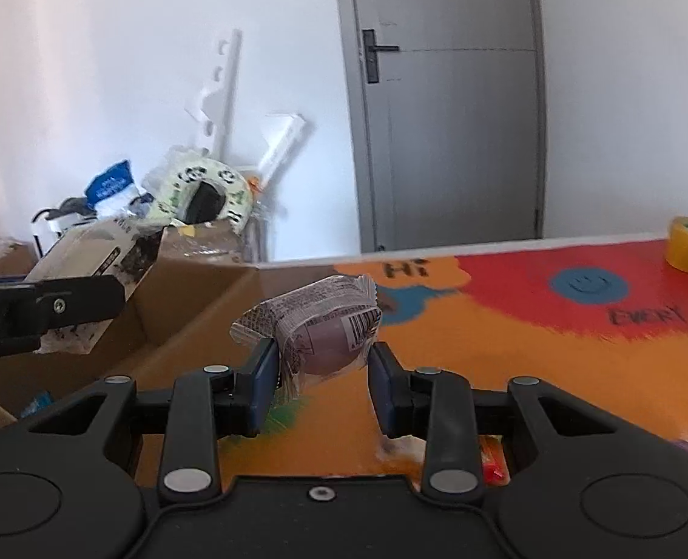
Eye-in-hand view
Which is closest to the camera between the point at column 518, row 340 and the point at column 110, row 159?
the point at column 518, row 340
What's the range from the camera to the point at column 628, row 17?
0.95m
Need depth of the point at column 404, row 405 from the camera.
0.10m
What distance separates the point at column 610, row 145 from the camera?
1.25m
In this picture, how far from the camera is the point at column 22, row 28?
1.60m
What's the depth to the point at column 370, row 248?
2.07m
